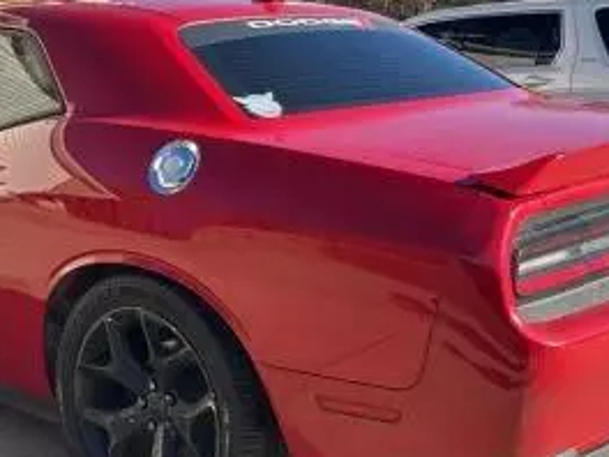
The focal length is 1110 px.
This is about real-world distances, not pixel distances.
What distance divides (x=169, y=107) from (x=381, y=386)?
3.41ft

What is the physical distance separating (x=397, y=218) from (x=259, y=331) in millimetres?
463

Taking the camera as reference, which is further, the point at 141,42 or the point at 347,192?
the point at 141,42

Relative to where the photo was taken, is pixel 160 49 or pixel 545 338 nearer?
pixel 545 338

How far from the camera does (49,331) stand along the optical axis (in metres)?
3.24

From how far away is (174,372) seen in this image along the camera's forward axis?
2933mm

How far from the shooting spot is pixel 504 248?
2321mm

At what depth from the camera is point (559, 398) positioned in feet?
7.84

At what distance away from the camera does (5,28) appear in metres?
3.55

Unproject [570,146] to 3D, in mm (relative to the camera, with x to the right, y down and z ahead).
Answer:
(646, -199, 2721)

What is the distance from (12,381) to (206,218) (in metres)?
1.10

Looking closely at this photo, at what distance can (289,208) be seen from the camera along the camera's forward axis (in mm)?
2570

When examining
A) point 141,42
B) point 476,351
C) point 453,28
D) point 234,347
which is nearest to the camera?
point 476,351

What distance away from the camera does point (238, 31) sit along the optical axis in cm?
350

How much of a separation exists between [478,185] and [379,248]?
252 mm

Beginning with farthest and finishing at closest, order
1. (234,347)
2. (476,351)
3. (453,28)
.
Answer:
(453,28)
(234,347)
(476,351)

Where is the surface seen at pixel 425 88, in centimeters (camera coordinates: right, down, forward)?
(38, -44, 355)

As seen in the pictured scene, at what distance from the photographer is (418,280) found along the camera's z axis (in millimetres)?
2352

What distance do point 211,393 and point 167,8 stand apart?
1.36 metres

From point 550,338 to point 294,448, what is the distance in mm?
693

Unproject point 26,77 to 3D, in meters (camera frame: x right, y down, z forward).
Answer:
(-0.86, -0.47, 3.41)

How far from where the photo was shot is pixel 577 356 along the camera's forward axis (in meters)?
2.39

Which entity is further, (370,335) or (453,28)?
(453,28)
